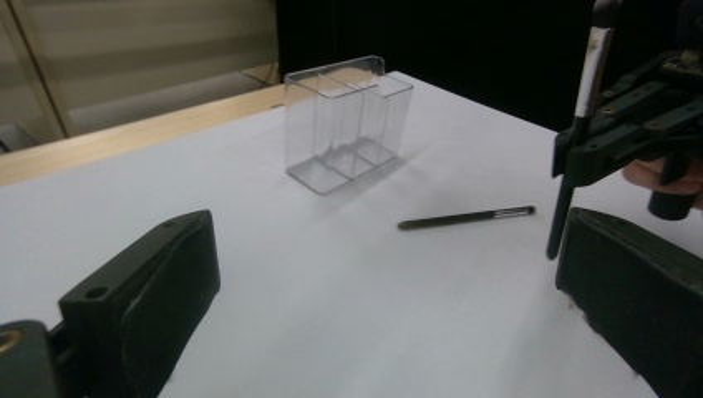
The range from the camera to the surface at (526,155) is 46 cm.
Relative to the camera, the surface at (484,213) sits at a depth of 35 cm.
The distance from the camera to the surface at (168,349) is 7 cm.
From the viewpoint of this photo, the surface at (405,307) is 26 cm away.
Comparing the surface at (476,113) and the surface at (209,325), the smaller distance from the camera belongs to the surface at (209,325).
